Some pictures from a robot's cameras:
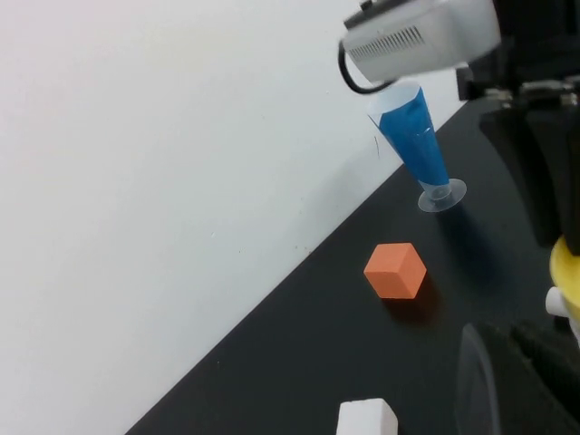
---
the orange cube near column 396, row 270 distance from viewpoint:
499 mm
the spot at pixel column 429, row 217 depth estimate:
603 mm
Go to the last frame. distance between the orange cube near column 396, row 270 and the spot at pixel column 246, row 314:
214 mm
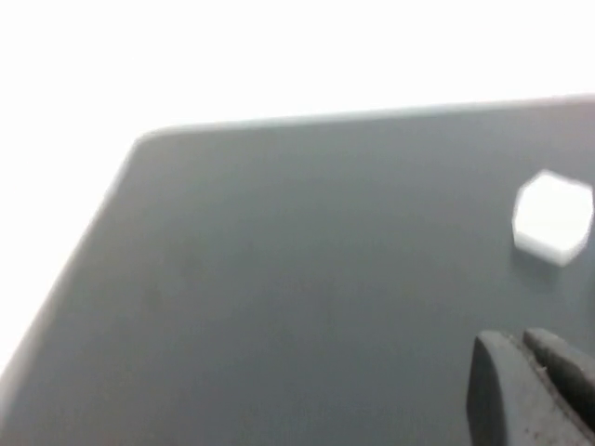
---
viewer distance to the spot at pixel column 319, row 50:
576 mm
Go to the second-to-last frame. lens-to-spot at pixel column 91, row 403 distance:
557 mm
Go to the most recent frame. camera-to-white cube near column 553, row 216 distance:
377 mm
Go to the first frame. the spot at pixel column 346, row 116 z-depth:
670 mm
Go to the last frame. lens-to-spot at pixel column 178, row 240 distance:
441 mm
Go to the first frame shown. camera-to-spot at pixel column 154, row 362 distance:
587 mm
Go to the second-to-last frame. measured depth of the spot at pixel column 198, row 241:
591 mm
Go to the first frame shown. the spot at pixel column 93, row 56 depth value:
503 mm
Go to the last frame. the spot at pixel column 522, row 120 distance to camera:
599 mm
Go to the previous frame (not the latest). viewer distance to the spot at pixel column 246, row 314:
641 mm
